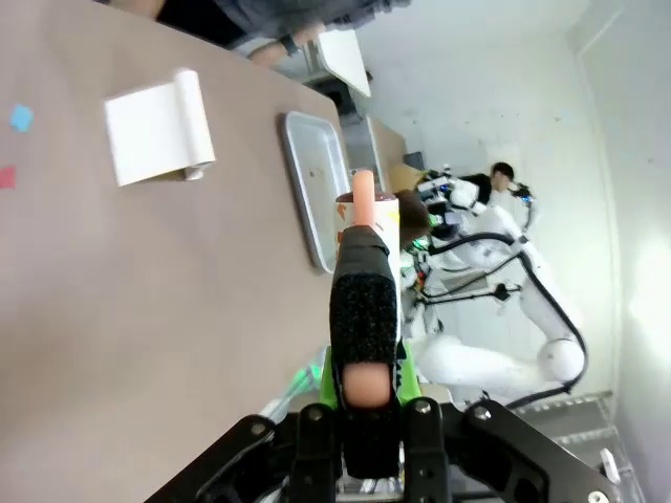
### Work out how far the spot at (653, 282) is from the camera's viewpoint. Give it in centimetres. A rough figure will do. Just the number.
252

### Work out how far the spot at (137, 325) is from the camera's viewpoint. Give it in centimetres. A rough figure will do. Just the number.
37

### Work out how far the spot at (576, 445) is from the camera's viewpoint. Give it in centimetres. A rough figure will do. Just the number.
330

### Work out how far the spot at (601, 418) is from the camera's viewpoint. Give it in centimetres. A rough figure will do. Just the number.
346

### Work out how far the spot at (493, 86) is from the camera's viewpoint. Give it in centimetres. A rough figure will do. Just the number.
339

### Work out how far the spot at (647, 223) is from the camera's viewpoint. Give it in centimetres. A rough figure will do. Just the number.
252

